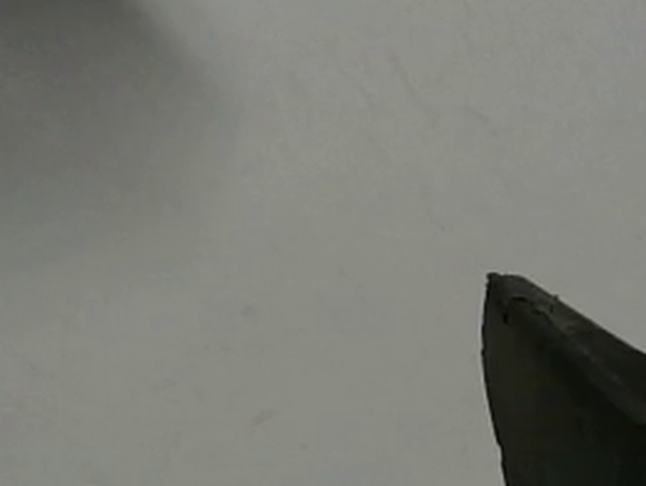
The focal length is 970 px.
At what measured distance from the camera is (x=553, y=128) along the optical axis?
281 mm

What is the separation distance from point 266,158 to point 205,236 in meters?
0.027

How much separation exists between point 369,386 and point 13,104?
16.1 centimetres

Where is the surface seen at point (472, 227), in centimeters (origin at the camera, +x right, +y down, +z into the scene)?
(4.5, -0.5, 29.3)

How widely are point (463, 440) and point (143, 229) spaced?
0.562 feet

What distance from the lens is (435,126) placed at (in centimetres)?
26.2

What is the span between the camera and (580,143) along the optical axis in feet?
0.951

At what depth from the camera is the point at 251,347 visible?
0.286 meters

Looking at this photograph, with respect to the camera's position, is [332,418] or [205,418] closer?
[205,418]

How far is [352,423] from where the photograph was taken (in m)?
0.329

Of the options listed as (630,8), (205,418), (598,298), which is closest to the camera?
(630,8)

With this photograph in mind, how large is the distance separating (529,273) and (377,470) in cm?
9.2

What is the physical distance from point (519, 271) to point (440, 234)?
0.040 meters

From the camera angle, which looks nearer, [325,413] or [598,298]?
[325,413]

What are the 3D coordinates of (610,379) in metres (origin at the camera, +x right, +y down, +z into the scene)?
(0.030, 0.014, 0.103)

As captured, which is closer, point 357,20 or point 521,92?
point 357,20

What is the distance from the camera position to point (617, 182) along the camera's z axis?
1.009ft

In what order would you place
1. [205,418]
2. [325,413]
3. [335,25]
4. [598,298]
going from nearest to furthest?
[335,25], [205,418], [325,413], [598,298]

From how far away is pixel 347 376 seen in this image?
312 mm

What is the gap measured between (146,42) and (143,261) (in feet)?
0.206

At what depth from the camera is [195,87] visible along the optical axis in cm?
22.4

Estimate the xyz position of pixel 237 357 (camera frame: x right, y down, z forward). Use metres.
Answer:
(-0.026, 0.033, 0.286)

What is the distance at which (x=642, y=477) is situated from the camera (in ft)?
0.296
